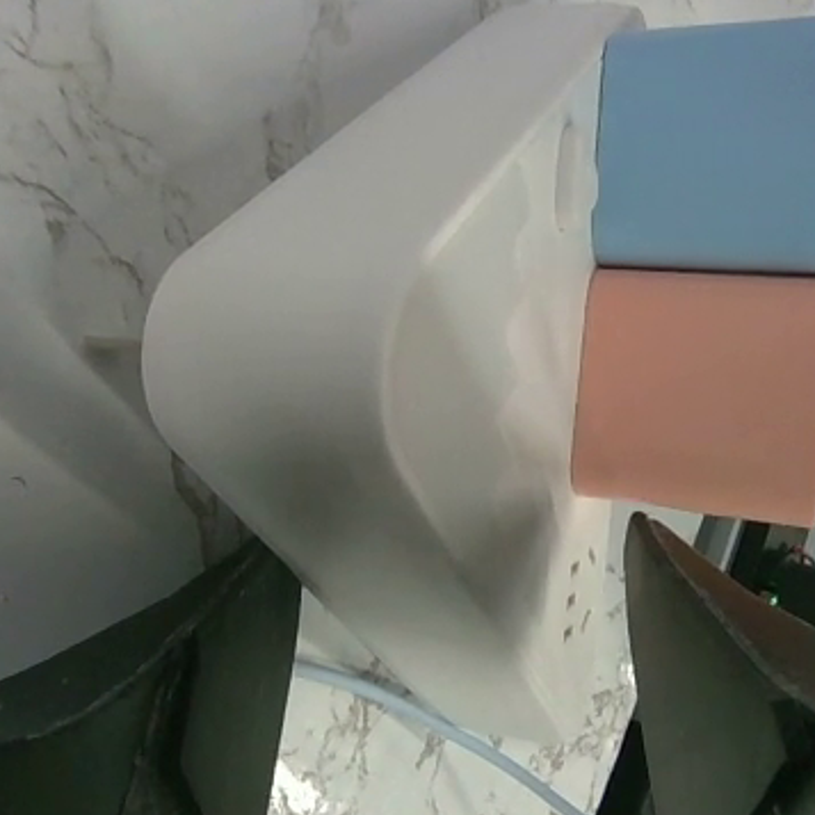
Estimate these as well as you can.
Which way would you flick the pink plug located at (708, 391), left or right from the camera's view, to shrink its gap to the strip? left
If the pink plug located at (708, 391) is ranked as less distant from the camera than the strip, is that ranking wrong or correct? wrong
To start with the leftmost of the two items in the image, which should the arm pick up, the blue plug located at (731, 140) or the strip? the strip
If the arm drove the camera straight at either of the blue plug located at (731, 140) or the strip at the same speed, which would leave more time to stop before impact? the blue plug
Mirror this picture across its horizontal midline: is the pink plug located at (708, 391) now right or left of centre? right
